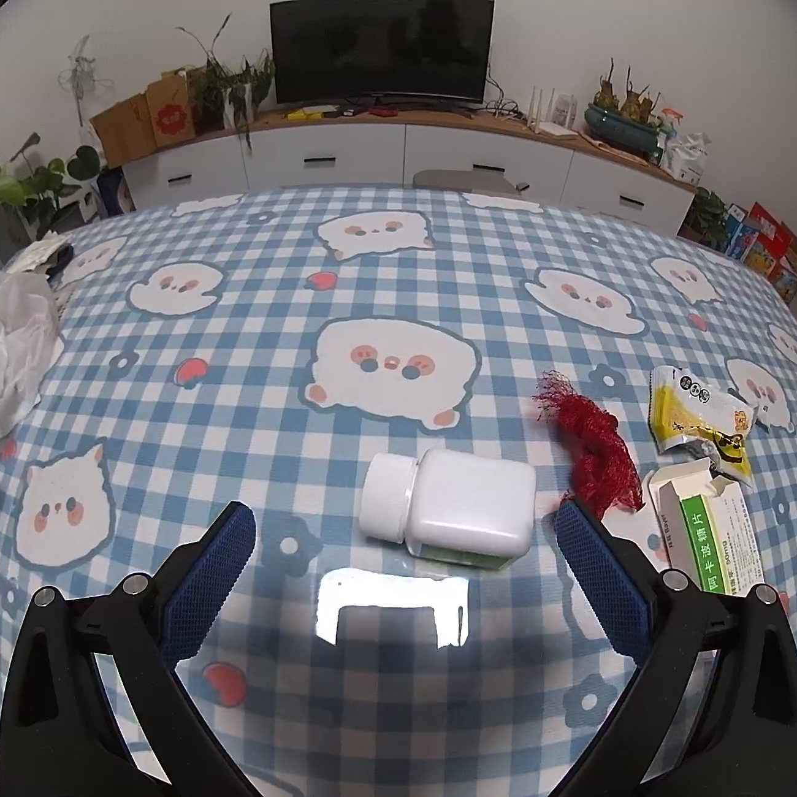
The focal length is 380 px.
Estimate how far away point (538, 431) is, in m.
0.202
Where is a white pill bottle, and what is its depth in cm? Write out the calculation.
Location: (457, 507)
Endpoints: (362, 490), (533, 521)
Span in pixels = sqrt((533 - 362)^2 + (521 - 490)^2) = 174 px
True span ≈ 6.6 cm
Distance = focal length * true span / span in pixels = 380 * 6.6 / 174 = 14.4 cm
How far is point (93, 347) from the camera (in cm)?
22.6
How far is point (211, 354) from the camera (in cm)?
22.4
